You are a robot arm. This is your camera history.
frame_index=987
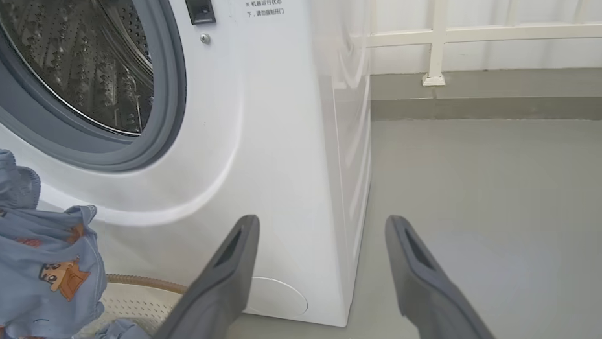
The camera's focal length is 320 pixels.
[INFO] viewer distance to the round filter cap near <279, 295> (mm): 428
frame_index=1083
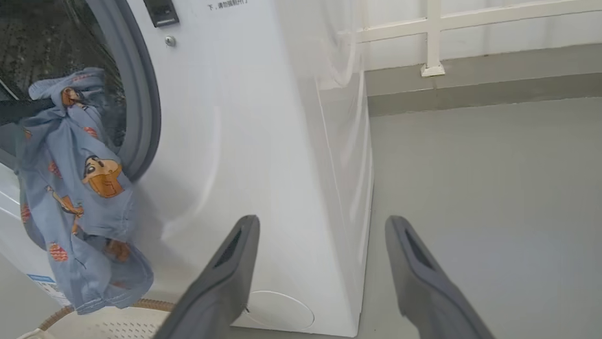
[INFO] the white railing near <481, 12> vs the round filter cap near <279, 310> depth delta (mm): 382
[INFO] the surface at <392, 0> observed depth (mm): 846
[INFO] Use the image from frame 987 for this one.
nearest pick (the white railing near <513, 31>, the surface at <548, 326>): surface at <548, 326>
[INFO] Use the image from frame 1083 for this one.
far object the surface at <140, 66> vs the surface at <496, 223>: surface at <496, 223>
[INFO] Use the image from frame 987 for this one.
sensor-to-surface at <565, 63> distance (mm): 897
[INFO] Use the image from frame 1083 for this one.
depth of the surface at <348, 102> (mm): 406
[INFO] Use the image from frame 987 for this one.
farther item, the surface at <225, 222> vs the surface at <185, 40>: surface at <225, 222>
